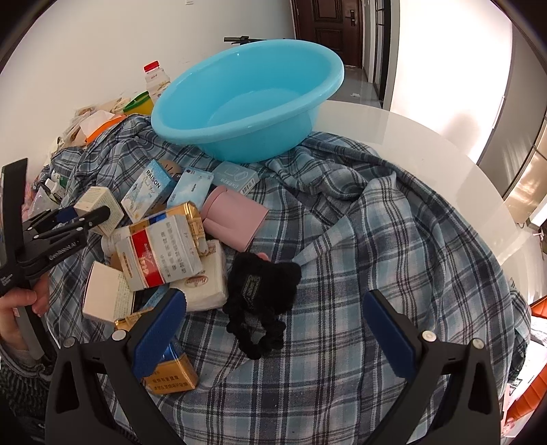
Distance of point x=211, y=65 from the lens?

317 mm

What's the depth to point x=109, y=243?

227 mm

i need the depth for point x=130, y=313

171 mm

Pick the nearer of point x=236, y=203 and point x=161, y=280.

Point x=161, y=280

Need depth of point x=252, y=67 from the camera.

339 mm

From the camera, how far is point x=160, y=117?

253 mm

